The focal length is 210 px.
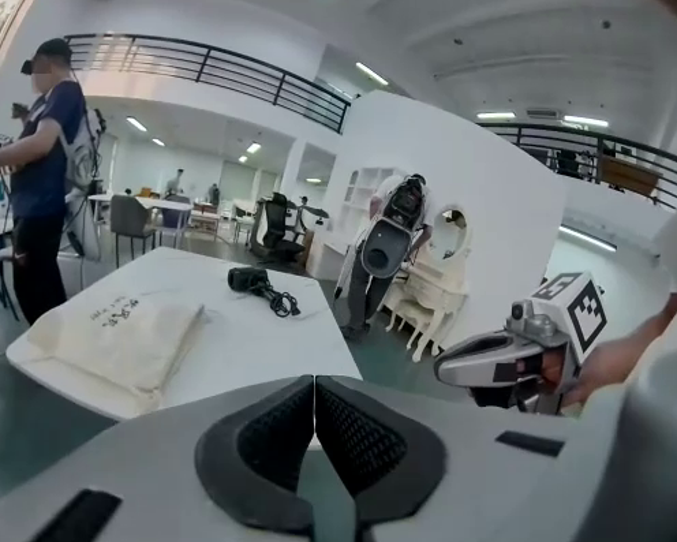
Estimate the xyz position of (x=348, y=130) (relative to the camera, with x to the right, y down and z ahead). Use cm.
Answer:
(28.0, -299.8, 393.0)

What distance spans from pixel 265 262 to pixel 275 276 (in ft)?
8.05

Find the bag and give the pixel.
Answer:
[119,336]

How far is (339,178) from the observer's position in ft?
13.14

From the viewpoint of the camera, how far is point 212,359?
1.053 ft

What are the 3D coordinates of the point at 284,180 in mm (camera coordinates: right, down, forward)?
(-1070, -1855, 3910)

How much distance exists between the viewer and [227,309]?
48.7 centimetres

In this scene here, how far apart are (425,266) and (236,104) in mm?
4202

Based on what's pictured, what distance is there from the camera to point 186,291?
1.578 feet

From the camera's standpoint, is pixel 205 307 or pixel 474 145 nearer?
pixel 205 307

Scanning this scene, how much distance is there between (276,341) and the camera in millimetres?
442

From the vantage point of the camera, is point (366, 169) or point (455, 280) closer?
point (455, 280)

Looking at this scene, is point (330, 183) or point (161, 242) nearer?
point (161, 242)

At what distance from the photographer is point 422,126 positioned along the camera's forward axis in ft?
8.30

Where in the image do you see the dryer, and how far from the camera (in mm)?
(247, 280), 583 mm

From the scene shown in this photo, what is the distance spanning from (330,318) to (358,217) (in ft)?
9.27

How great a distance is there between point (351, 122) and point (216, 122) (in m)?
2.86

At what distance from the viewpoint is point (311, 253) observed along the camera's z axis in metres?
3.42

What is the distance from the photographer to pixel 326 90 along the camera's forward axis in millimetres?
3640
